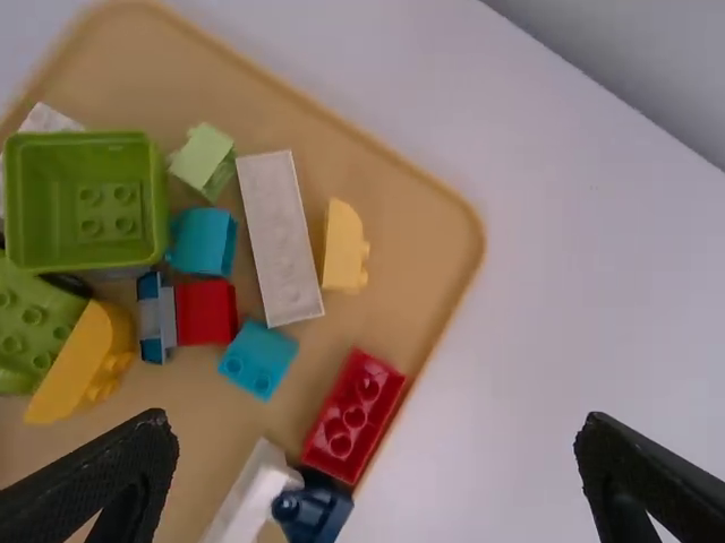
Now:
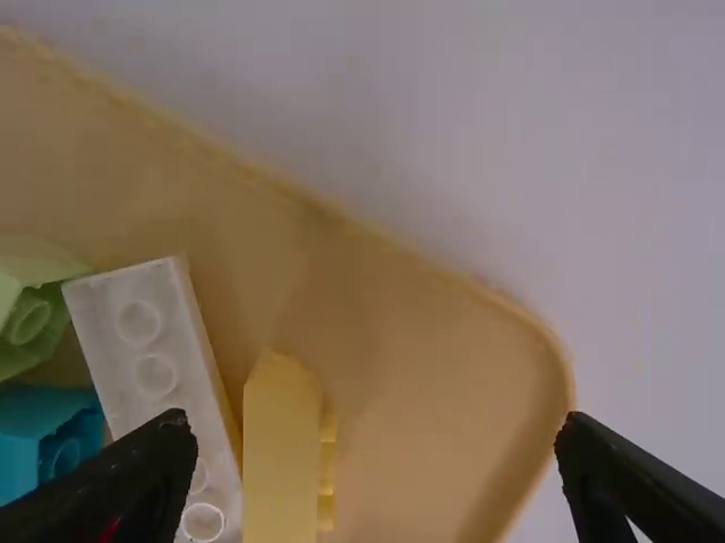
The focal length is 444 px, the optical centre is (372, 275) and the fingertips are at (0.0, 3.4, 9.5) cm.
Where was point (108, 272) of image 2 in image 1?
[256, 155]
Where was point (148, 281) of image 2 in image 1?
[276, 161]
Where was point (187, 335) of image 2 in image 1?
[292, 191]
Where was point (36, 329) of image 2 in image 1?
[222, 175]
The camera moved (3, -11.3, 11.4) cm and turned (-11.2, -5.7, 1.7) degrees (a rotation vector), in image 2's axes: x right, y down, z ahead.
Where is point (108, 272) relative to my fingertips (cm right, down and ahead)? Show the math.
In image 1: (256, 155)
Lens distortion: small
With the camera's turn undone = (256, 155) rotated by (11.2, 5.7, -1.7) degrees = (290, 62)
Parallax in y = 62 - 272 = -210 px
Pixels from centre = 62 - 275 = -213 px
Depth = (focal length × move down - pixels from centre × move ahead) / parallax = (444 × (-11.3) - (-213) × 11.4) / (-210) = (-5017.2 - (-2428.2)) / (-210) = -2589 / (-210) = 12.3 cm
Right of the camera = (x - centre x) × depth / focal length = (108 - 372) × 12.3 / 444 = -7.3 cm
Down from the camera = (y - centre y) × depth / focal length = (272 - 275) × 12.3 / 444 = -0.1 cm
From the fingertips = (right, down, depth) - fingertips = (-7.3, -0.1, 12.3) - (0.0, 3.4, 9.5) = (-7.3, -3.5, 2.8) cm
Between the fingers? no
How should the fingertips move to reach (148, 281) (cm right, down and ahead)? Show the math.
In image 1: (276, 161)
Lens distortion: small
With the camera's turn undone = (276, 161) rotated by (11.2, 5.7, -1.7) degrees = (311, 68)
Parallax in y = 68 - 281 = -213 px
Pixels from centre = 68 - 275 = -207 px
Depth = (focal length × move down - pixels from centre × move ahead) / parallax = (444 × (-11.3) - (-207) × 11.4) / (-213) = (-5017.2 - (-2359.8)) / (-213) = -2657.4 / (-213) = 12.5 cm
Right of the camera = (x - centre x) × depth / focal length = (148 - 372) × 12.5 / 444 = -6.3 cm
Down from the camera = (y - centre y) × depth / focal length = (281 - 275) × 12.5 / 444 = 0.2 cm
From the fingertips = (right, down, depth) - fingertips = (-6.3, 0.2, 12.5) - (0.0, 3.4, 9.5) = (-6.3, -3.2, 3.0) cm
Between the fingers? no
